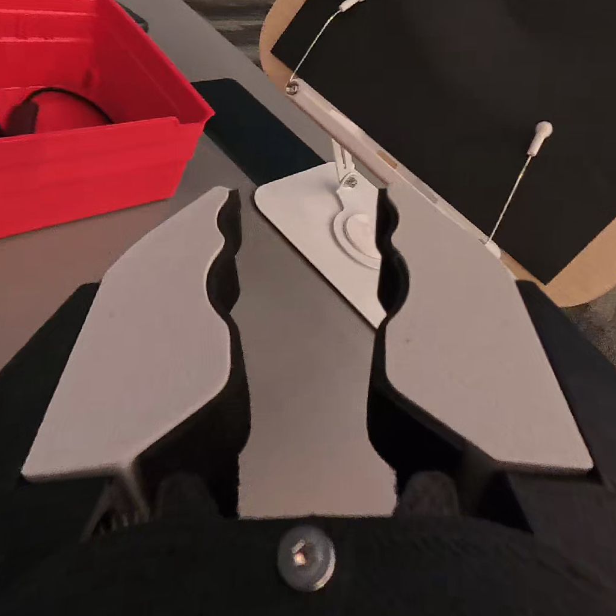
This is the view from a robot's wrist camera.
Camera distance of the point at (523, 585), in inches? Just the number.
2.1
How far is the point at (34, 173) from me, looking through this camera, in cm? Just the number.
31.6
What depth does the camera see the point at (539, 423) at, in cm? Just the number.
7.2
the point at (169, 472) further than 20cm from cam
No
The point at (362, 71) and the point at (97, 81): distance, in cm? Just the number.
29.5
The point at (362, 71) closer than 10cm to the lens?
No
